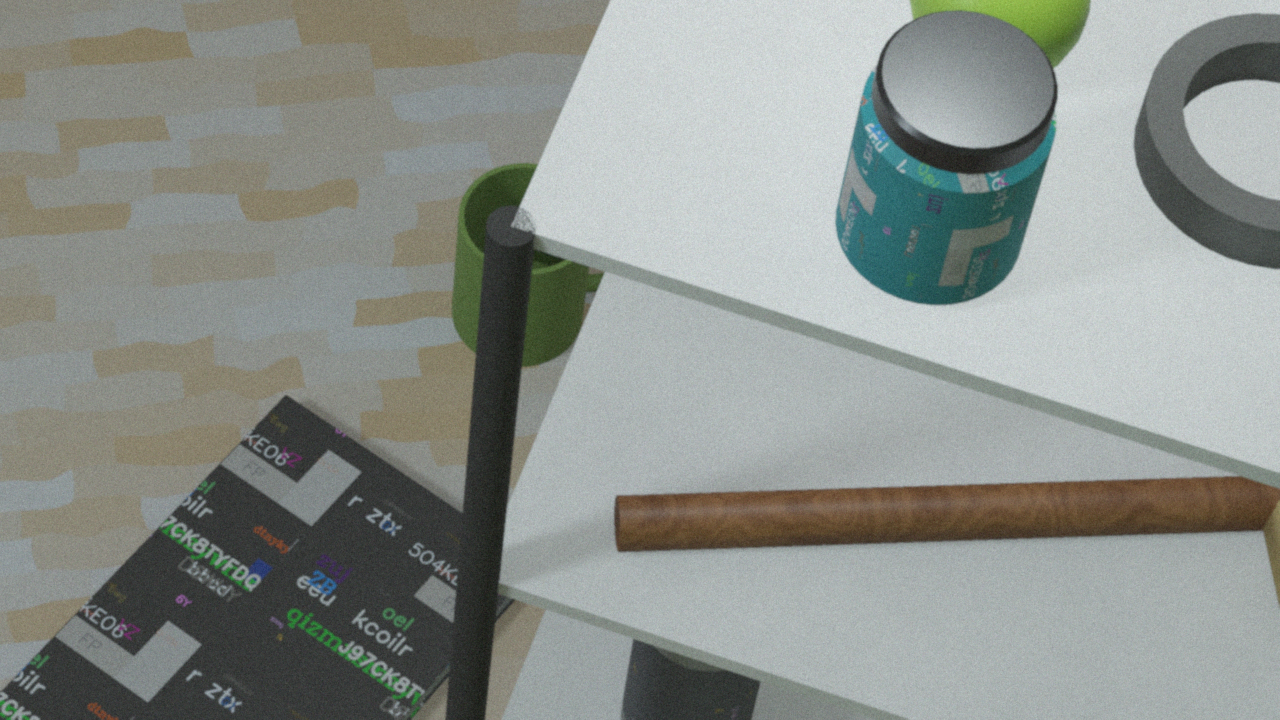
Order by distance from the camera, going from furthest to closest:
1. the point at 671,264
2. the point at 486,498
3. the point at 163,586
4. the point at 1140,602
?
1. the point at 163,586
2. the point at 1140,602
3. the point at 486,498
4. the point at 671,264

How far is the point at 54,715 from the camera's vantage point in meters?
1.75

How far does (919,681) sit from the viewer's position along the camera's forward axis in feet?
4.96

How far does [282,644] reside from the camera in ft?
5.86

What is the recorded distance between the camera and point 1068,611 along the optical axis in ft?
5.04

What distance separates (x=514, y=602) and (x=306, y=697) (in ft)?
0.41

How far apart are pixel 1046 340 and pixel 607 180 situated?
0.17m

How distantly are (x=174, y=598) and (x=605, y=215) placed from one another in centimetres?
56.2

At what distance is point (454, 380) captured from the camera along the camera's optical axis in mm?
1900

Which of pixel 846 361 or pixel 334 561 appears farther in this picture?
pixel 334 561

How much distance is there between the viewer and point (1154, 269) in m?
1.32

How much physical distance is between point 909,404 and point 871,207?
33.5 cm

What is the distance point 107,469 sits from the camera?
72.85 inches

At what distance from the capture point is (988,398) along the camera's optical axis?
1596 millimetres

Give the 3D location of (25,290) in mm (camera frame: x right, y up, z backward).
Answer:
(-334, 38, -1908)

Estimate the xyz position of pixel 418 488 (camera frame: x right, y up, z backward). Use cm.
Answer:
(-11.6, -6.8, -184.3)

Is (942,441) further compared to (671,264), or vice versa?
(942,441)
